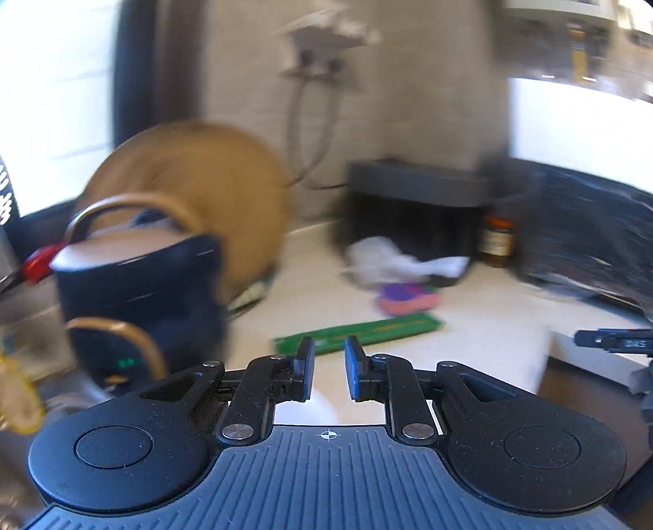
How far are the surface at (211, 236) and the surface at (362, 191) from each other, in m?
about 0.391 m
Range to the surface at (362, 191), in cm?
about 62.3 cm
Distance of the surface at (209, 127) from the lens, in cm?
about 48.7 cm
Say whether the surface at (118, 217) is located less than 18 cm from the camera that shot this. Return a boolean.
false
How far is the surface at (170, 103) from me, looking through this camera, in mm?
about 521 mm
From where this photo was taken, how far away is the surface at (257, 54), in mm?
about 537 mm
